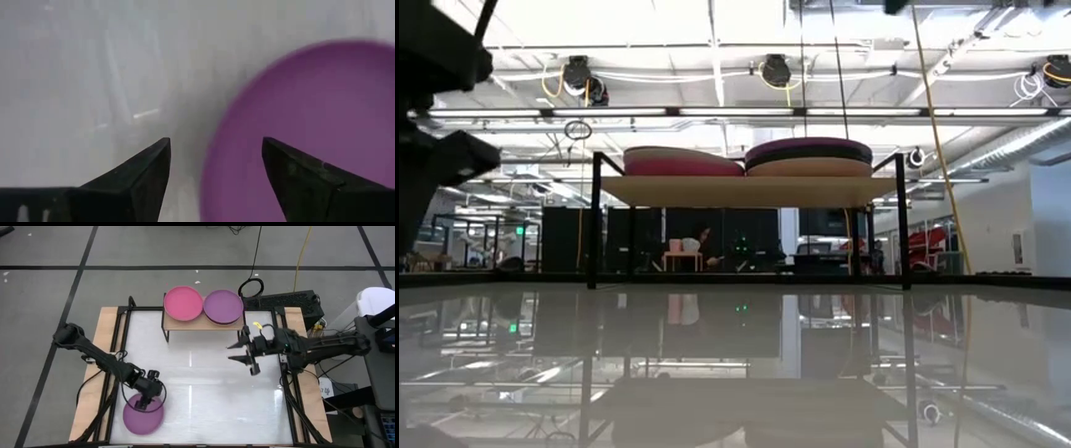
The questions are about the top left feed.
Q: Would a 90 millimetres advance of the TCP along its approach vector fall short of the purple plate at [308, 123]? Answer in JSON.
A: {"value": false}
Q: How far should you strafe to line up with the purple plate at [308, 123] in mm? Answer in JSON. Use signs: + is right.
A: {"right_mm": 76}
